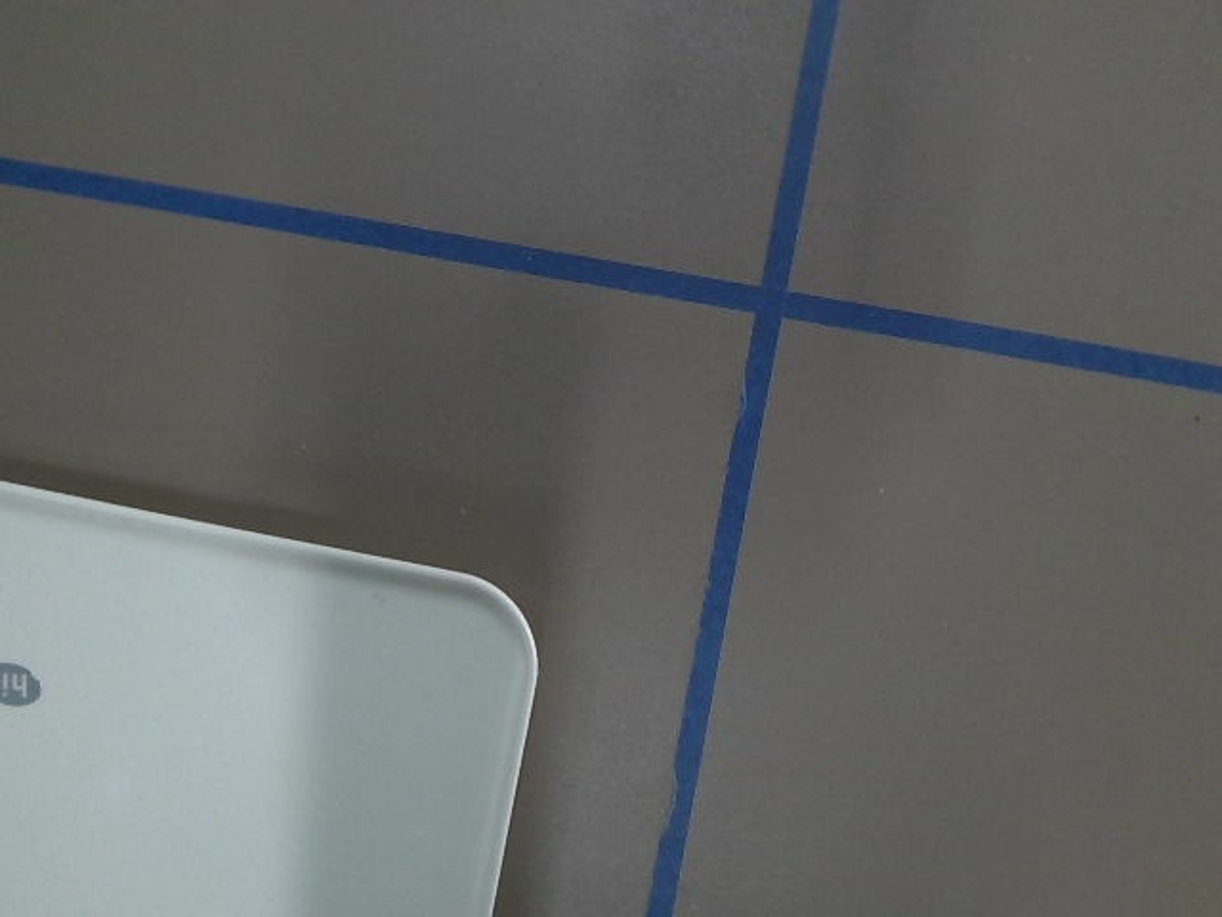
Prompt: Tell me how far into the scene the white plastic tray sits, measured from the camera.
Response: 0.344 m.

